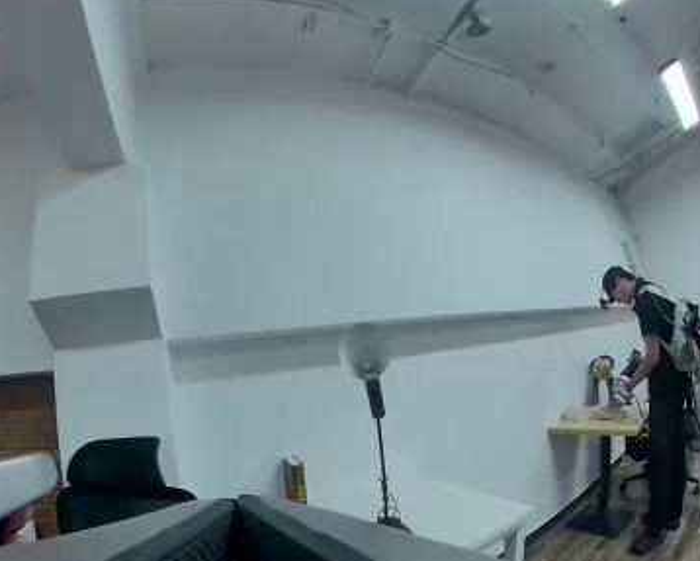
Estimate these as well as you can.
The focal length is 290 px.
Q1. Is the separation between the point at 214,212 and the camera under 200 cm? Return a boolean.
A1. True

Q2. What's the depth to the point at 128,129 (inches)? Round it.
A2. 37

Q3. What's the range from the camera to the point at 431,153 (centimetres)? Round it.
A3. 193

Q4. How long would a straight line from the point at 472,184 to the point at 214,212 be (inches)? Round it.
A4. 63

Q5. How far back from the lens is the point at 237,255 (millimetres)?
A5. 1089

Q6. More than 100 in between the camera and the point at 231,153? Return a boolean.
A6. False

